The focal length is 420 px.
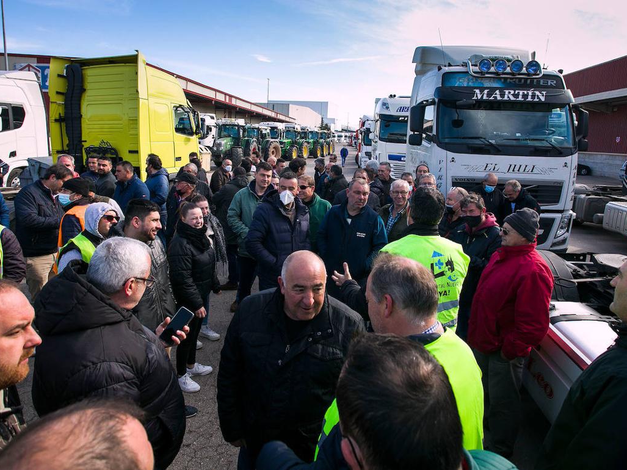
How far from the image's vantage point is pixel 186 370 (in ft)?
13.7

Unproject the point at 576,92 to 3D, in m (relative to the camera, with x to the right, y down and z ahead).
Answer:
(19.71, -10.67, 31.13)

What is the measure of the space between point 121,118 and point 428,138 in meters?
6.67

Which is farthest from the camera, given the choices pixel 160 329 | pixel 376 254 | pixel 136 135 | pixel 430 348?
pixel 136 135

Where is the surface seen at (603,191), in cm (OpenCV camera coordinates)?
(897, -135, 1285)

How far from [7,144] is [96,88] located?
4.77 m

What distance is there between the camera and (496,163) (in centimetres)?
692

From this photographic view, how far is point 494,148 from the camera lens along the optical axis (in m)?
6.93

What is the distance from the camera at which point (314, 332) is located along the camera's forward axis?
2193 mm

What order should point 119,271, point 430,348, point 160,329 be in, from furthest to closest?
point 160,329 > point 119,271 > point 430,348

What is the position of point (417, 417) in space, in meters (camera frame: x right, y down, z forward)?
(0.24, 0.42, 0.97)

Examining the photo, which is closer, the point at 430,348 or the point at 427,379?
the point at 427,379

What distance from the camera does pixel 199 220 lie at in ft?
12.7

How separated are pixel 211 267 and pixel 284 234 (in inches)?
31.7

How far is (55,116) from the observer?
9.76m

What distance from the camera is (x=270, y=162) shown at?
10.5 metres

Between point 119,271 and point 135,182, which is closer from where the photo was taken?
point 119,271

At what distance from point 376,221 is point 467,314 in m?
1.33

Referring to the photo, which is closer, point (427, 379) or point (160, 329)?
point (427, 379)

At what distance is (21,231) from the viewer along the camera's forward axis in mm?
4979

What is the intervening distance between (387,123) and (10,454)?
16622 mm

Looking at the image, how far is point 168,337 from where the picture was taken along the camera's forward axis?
8.44 ft

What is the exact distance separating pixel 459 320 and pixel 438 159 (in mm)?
3677
